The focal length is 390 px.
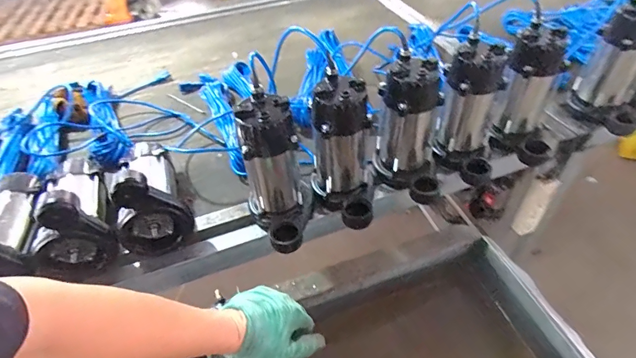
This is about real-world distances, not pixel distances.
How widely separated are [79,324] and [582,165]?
2.30 meters

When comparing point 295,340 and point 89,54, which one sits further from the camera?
point 89,54

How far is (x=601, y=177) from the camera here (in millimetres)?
1888

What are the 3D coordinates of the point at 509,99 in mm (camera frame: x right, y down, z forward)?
(383, -158, 771)

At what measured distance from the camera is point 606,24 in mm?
794

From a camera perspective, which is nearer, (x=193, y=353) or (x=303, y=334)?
(x=193, y=353)

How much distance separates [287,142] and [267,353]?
30.0 centimetres

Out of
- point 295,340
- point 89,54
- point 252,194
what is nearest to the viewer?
point 295,340

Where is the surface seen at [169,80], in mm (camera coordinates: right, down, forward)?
(-443, -293, 1152)

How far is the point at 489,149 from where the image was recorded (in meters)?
0.80

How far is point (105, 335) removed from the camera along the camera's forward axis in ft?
1.11

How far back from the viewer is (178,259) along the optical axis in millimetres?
684

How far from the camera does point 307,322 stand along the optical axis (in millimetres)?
547

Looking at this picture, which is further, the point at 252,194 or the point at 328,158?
the point at 252,194

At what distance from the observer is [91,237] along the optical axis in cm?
63.3

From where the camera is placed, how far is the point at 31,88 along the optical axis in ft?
3.96

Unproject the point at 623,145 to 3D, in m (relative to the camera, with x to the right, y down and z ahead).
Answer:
(1.511, -0.164, 1.906)

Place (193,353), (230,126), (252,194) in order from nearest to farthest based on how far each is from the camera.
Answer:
(193,353) → (252,194) → (230,126)

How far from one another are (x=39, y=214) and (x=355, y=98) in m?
0.51

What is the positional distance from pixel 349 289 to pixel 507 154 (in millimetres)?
447

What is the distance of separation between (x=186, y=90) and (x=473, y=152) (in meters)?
0.78

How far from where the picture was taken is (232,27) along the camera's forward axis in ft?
4.74

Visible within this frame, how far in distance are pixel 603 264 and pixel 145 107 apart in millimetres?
1842
